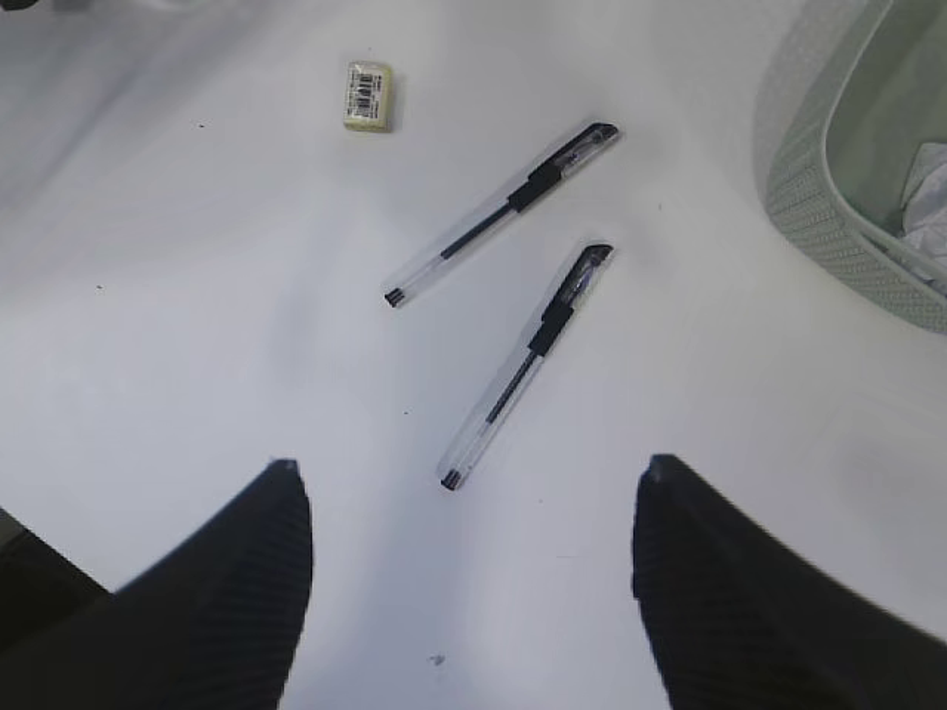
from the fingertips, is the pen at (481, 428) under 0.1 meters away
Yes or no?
no
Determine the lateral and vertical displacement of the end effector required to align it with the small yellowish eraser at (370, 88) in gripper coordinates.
left 4.6 centimeters and up 3.0 centimeters
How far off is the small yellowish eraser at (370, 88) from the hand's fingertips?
roughly 30.3 centimeters
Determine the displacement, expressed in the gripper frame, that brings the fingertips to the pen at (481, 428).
right 1.0 centimeters, down 13.0 centimeters and forward 22.1 centimeters
